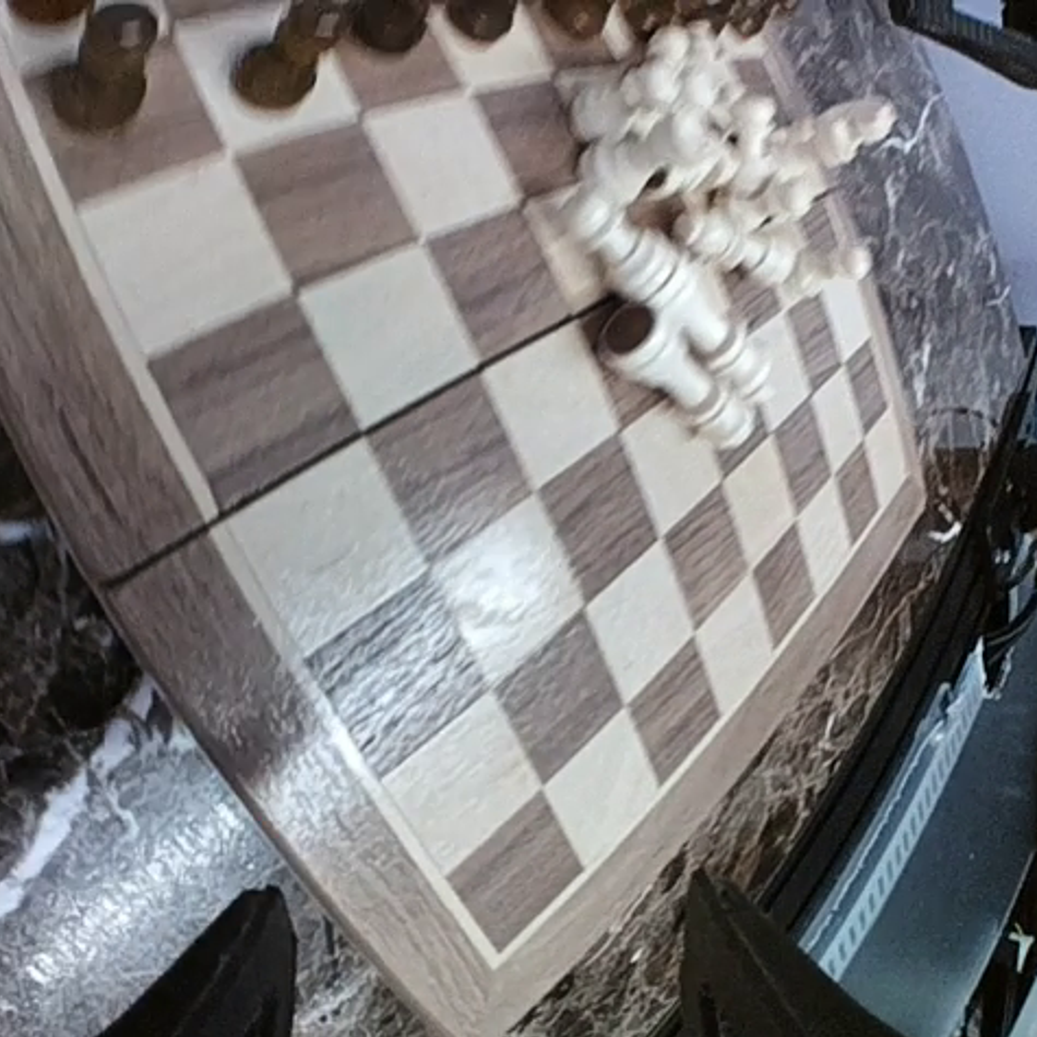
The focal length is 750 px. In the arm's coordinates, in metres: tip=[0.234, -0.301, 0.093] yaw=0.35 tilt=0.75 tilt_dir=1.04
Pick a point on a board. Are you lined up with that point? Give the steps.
Board: at (481, 627)
Going straight down, the gripper lands at: (332, 822)
Error right in the image ≈ 0.034 m
Error up in the image ≈ 0.035 m
Image right, in the arm's axes = (cos(yaw), sin(yaw)) = (cos(0.35), sin(0.35)) = (0.939, 0.343)
Image up, in the arm's axes = (-sin(yaw), cos(yaw)) = (-0.343, 0.939)
Move = error right × image right + error up × image up = 0.034 × (0.939, 0.343) + 0.035 × (-0.343, 0.939) = (0.020, 0.045) m
Goal = tip + move = (0.234, -0.301) + (0.020, 0.045) = (0.254, -0.256) m
Length of the move = √(0.020² + 0.045²) = 0.049 m
Lined up (within 0.02 m)? 0.049 ≥ 0.02, so no
